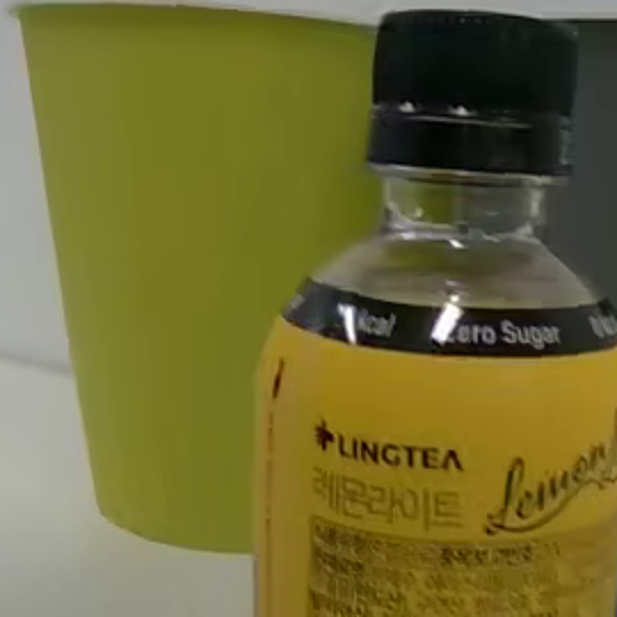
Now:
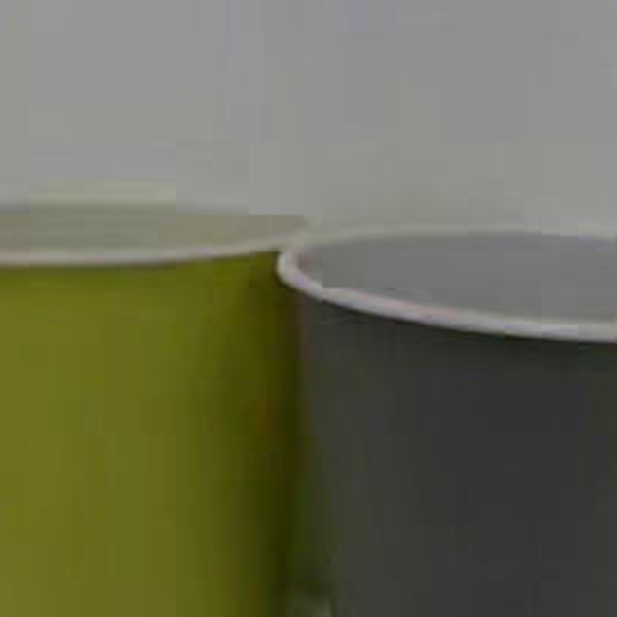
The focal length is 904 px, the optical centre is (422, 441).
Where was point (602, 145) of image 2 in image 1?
out of view
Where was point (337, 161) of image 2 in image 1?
[473, 0]
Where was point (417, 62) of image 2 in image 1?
out of view
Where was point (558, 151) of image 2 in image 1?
out of view
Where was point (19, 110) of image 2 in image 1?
out of view
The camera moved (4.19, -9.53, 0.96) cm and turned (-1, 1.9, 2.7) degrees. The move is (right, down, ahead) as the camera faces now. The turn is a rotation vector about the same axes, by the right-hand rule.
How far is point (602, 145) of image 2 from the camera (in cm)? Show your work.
Match in image 1: out of view, so can't triangulate
Estimated depth ≈ 39.3 cm
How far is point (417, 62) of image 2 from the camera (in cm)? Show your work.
Match in image 1: out of view, so can't triangulate
Estimated depth ≈ 40.8 cm
